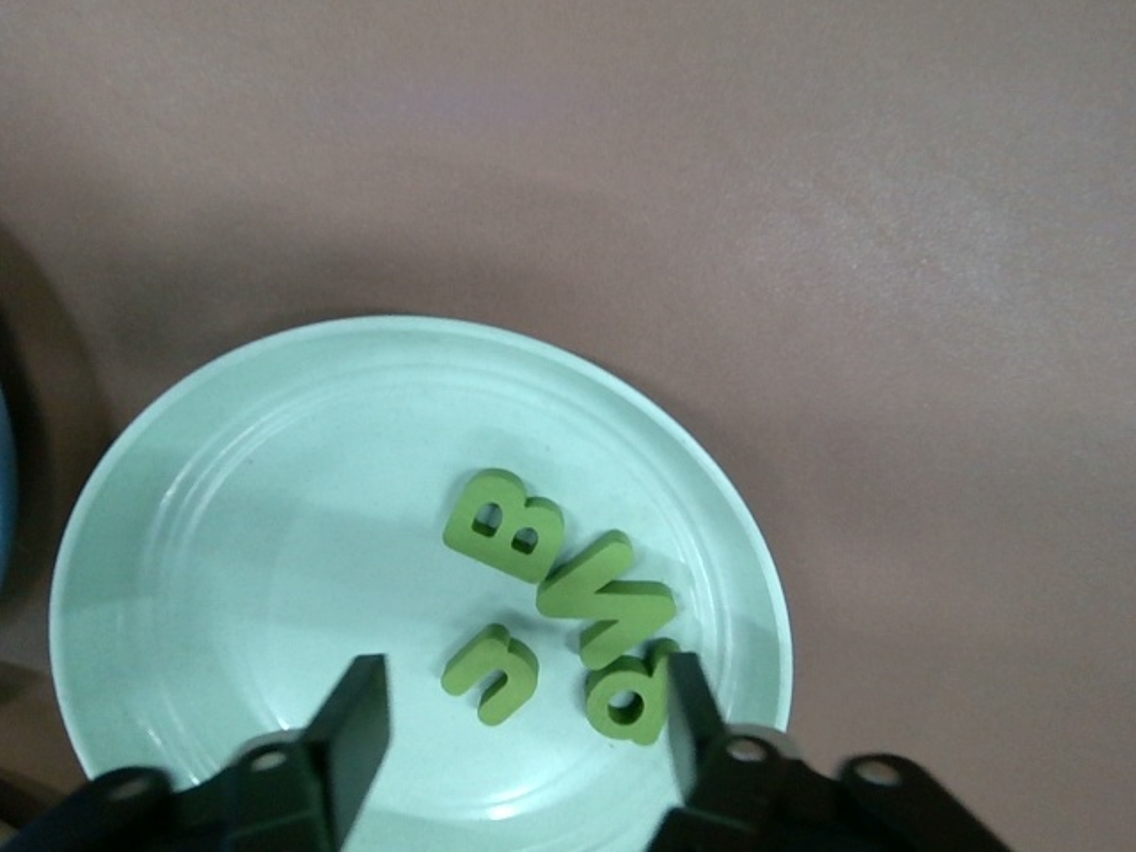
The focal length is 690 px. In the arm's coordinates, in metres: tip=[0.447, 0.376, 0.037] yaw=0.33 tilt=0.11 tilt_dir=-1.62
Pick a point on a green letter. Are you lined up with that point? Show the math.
Green letter: at (510, 531)
Going straight down, the gripper lands at: (537, 614)
Error right in the image ≈ -0.007 m
Error up in the image ≈ 0.026 m
Image right, in the arm's axes = (cos(yaw), sin(yaw)) = (cos(0.33), sin(0.33)) = (0.946, 0.324)
Image up, in the arm's axes = (-sin(yaw), cos(yaw)) = (-0.324, 0.946)
Move = error right · image right + error up · image up = -0.007 · (0.946, 0.324) + 0.026 · (-0.324, 0.946) = (-0.015, 0.022) m
Goal = tip + move = (0.447, 0.376) + (-0.015, 0.022) = (0.432, 0.398) m
Distance to move = √((-0.015)² + 0.022²) = 0.027 m
Lined up (within 0.02 m)? 0.027 ≥ 0.02, so no
